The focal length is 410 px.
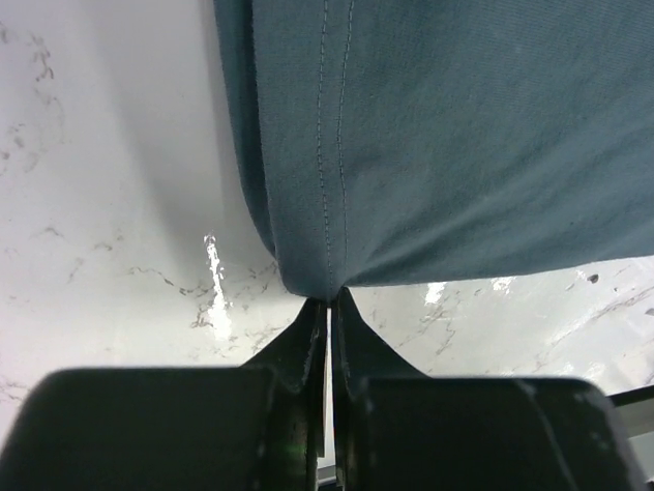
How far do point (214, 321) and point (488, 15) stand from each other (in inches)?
5.07

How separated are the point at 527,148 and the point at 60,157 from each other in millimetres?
129

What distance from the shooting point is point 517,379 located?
0.03 metres

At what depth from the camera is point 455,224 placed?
14.1 centimetres

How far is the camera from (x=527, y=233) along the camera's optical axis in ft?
0.50

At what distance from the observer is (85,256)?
0.386ft

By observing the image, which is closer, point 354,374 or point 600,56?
point 354,374

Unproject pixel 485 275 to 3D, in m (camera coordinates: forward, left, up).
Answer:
(0.163, -0.065, -0.012)

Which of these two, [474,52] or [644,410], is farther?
[644,410]

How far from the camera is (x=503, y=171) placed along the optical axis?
128 millimetres

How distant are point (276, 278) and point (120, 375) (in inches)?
4.27

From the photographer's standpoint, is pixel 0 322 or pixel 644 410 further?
pixel 644 410

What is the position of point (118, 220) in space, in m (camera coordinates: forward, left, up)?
(0.112, 0.057, 0.007)

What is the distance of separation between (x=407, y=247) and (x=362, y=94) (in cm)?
5.9

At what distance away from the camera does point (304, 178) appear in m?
0.11

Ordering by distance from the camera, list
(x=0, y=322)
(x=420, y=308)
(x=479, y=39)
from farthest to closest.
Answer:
(x=420, y=308), (x=0, y=322), (x=479, y=39)

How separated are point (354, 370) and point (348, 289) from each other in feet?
0.22

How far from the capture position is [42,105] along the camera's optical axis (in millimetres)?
88

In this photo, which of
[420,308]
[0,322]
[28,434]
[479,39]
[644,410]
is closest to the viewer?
[28,434]

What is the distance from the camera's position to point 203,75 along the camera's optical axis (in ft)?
0.30

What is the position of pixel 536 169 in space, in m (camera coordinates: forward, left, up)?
(0.131, -0.069, 0.025)

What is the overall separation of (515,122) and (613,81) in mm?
30

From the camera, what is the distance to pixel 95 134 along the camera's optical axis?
3.73 inches
